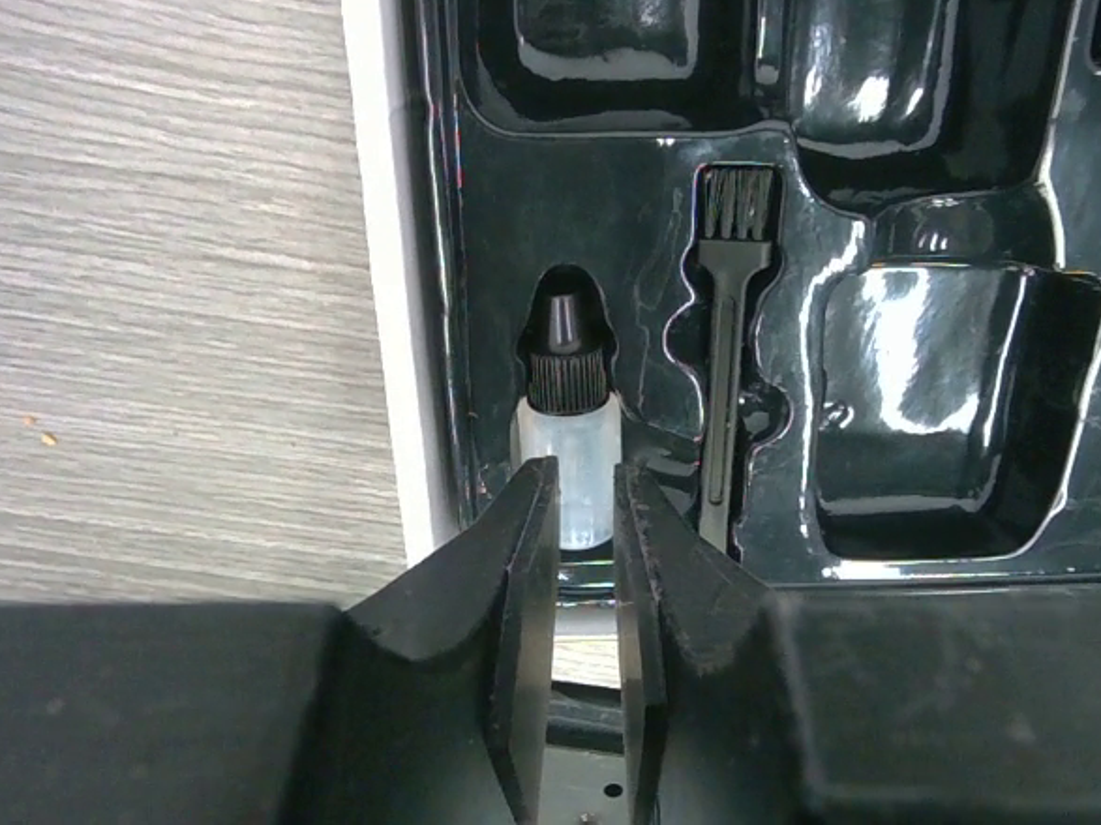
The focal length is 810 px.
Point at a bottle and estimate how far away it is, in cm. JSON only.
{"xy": [571, 411], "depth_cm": 15.4}
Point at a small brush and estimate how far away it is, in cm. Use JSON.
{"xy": [738, 186], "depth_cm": 14.0}
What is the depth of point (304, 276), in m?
0.199
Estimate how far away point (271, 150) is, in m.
0.188
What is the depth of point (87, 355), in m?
0.207
